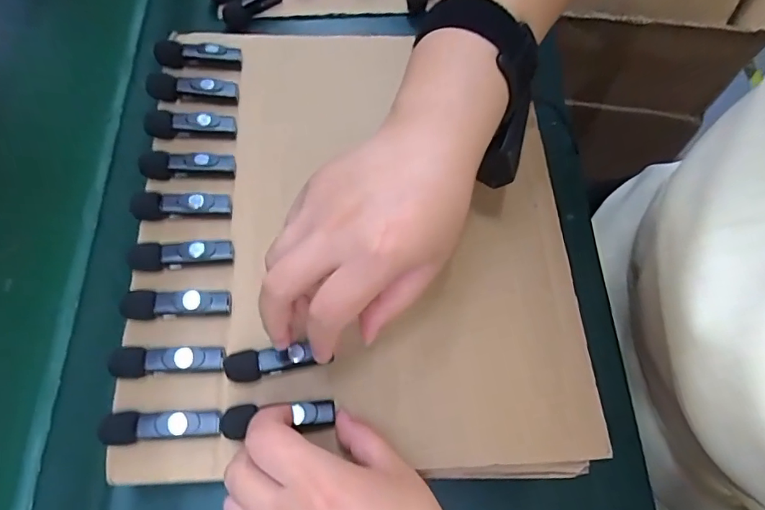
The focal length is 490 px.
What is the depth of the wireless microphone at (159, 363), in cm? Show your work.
Opposite edges: (108, 362), (223, 362)
Real size parallel to the image plane ≈ 6.9 cm
Size in pixels = 223 - 108 = 115 px
Distance = focal length × real size / size in pixels = 490 × 6.9 / 115 = 29.4 cm
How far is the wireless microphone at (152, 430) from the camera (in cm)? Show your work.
Opposite edges: (98, 430), (221, 419)
Real size parallel to the image plane ≈ 7.1 cm
Size in pixels = √((221 - 98)² + (430 - 419)²) = 123 px
Distance = focal length × real size / size in pixels = 490 × 7.1 / 123 = 28.3 cm
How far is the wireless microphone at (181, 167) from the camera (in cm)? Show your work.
Opposite edges: (138, 165), (235, 165)
Real size parallel to the image plane ≈ 6.9 cm
Size in pixels = 235 - 138 = 97 px
Distance = focal length × real size / size in pixels = 490 × 6.9 / 97 = 34.9 cm
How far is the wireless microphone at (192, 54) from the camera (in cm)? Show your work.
Opposite edges: (153, 52), (242, 60)
Real size parallel to the image plane ≈ 7.1 cm
Size in pixels = √((242 - 153)² + (60 - 52)²) = 89 px
Distance = focal length × real size / size in pixels = 490 × 7.1 / 89 = 39.1 cm
